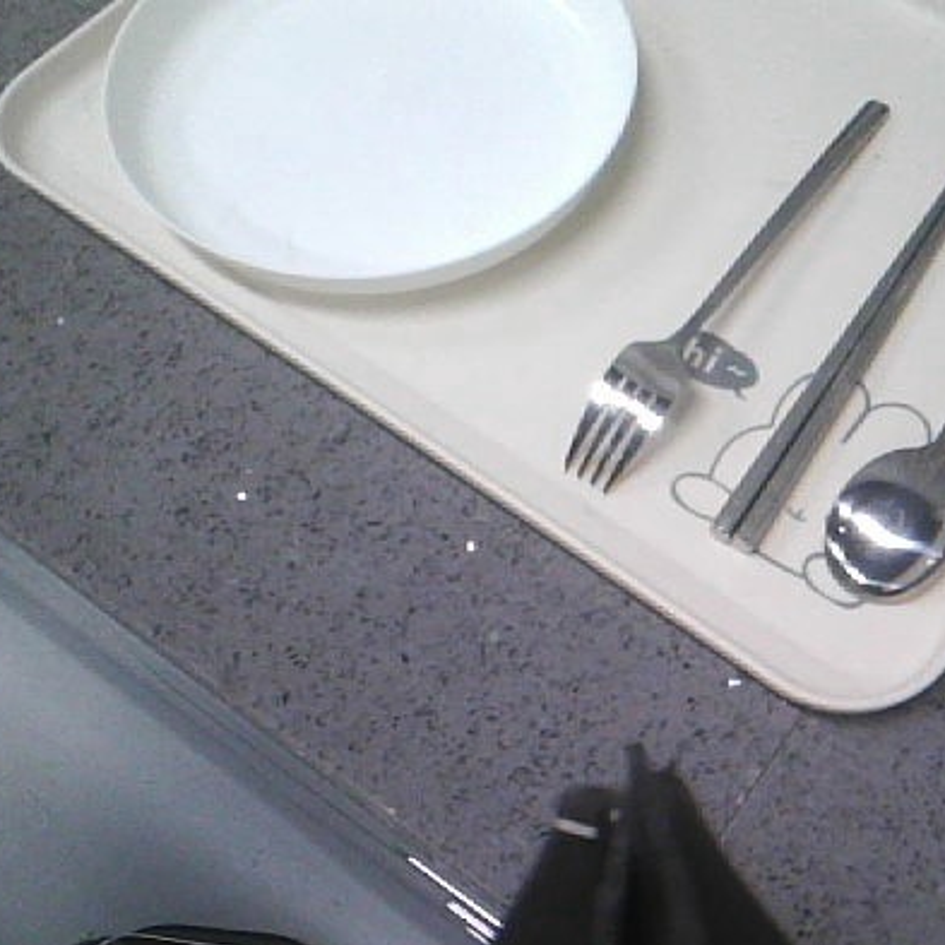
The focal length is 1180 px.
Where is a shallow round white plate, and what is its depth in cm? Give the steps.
Position in the image: (373, 145)
Opposite edges: (114, 145), (614, 145)
Size in the image = 614 − 114 = 500 px
Real size ≈ 17.2 cm
Distance = focal length × real size ÷ size in the image = 1180 × 17.2 ÷ 500 = 40.6 cm
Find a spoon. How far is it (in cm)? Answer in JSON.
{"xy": [893, 522], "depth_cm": 35.3}
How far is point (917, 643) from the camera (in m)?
0.337
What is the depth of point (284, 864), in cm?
111.6
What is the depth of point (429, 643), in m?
0.342
